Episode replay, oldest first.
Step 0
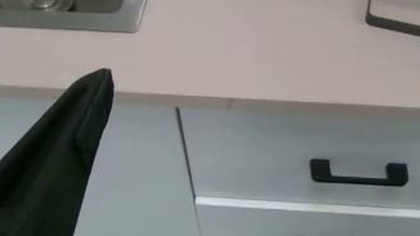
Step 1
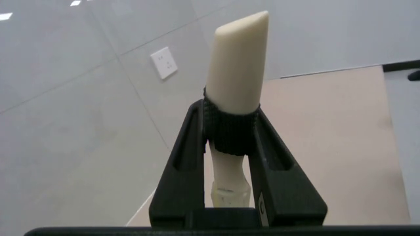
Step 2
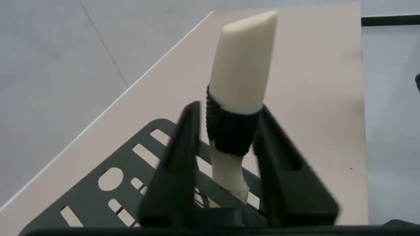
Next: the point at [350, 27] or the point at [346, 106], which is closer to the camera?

point at [346, 106]

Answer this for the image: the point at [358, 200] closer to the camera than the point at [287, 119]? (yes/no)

Yes

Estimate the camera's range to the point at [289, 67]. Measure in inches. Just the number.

21.9

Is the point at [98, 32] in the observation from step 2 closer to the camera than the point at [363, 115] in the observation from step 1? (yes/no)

Yes

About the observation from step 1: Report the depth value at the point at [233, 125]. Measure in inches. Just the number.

3.6

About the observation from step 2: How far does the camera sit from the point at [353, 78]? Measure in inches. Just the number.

19.3

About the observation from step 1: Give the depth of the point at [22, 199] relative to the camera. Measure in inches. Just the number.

17.0

